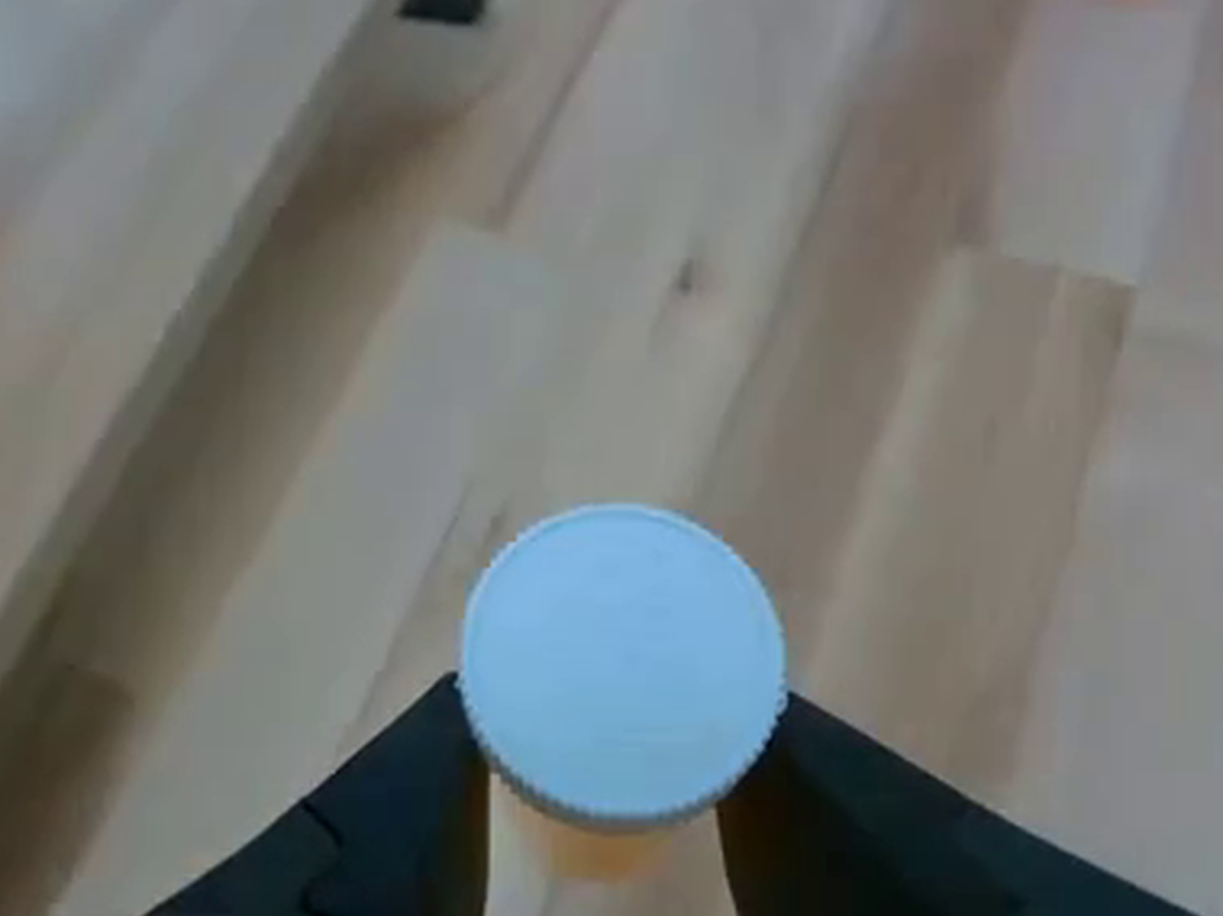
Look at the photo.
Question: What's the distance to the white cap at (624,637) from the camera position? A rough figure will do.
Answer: About 8 centimeters.

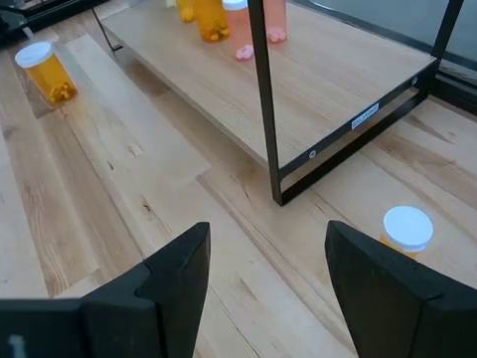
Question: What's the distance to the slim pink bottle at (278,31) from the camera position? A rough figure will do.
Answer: About 35 centimeters.

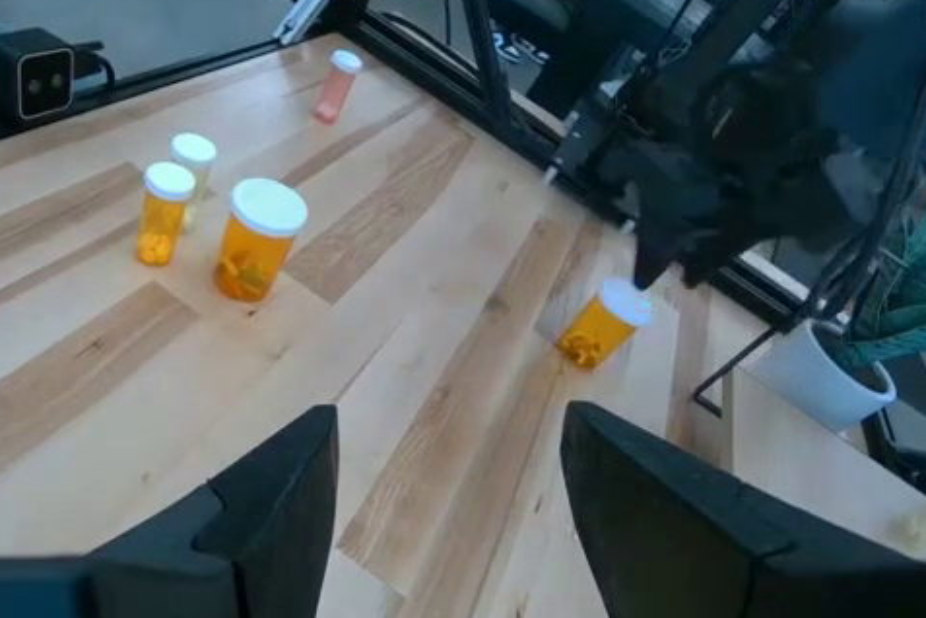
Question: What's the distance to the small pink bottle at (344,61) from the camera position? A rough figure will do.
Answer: About 57 centimeters.

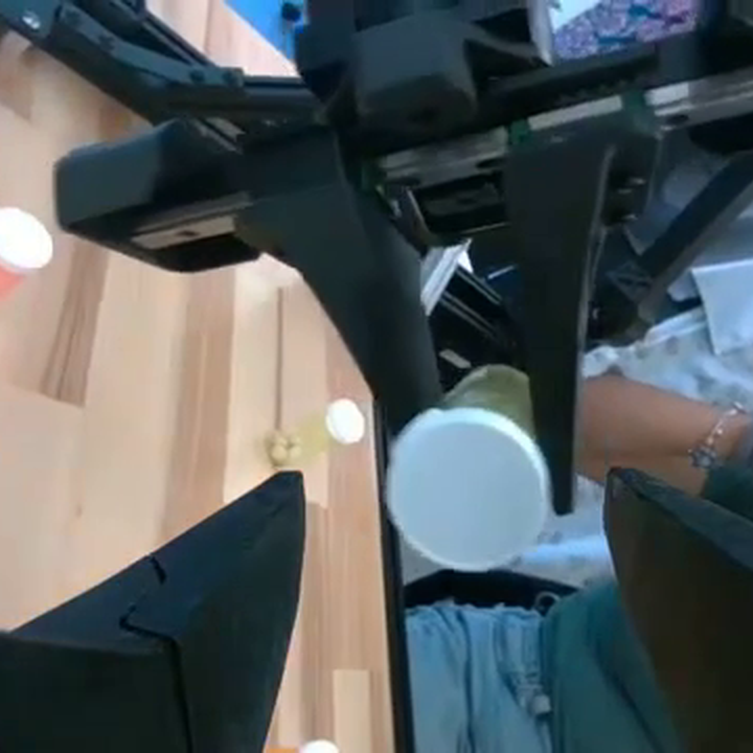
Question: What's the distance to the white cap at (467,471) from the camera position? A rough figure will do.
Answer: About 11 centimeters.

